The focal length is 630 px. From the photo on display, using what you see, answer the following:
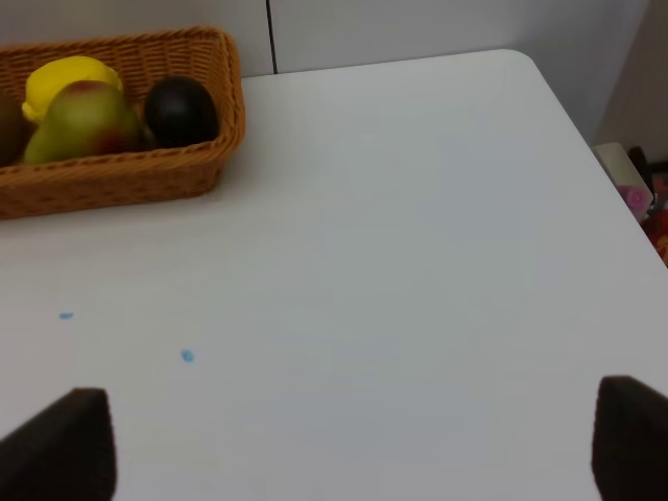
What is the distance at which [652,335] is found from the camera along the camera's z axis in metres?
0.450

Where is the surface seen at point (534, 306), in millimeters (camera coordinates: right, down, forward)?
(150, 38, 471)

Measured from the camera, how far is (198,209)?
0.553 metres

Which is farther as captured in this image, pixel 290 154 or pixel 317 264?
pixel 290 154

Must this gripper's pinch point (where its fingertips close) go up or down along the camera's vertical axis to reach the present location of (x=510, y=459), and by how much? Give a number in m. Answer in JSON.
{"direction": "down", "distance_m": 0.096}

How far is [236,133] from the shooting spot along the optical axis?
0.509 metres

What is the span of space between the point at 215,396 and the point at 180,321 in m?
0.072

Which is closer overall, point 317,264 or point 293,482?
point 293,482

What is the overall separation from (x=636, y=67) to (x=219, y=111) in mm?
508

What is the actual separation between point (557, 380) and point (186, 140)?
1.151 ft

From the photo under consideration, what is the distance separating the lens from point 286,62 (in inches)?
26.86

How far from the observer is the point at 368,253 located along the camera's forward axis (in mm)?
511

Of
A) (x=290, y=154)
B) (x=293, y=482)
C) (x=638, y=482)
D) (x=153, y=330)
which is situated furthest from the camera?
(x=290, y=154)

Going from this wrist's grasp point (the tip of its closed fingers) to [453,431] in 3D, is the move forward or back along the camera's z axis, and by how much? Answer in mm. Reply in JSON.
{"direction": "forward", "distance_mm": 285}

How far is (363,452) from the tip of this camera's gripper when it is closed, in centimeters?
29.2

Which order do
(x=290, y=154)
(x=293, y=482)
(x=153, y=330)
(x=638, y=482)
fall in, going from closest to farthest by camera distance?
1. (x=638, y=482)
2. (x=293, y=482)
3. (x=153, y=330)
4. (x=290, y=154)

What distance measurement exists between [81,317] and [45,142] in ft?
0.505

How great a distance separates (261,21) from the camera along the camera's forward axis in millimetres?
640

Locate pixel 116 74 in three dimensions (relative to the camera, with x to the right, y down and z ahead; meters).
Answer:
(-0.202, -0.169, 0.593)

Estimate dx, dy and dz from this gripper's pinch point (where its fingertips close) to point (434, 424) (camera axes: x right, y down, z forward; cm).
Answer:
(6.1, 7.9, 28.9)

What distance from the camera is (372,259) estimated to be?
507 millimetres

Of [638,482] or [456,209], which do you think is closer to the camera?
[638,482]

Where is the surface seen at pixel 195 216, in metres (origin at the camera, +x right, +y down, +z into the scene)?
(-0.119, -0.033, 0.547)

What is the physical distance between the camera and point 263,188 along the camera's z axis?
57.0 cm

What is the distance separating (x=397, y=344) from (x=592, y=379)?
0.132m

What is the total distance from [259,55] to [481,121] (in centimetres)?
24.2

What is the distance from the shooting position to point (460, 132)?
2.028ft
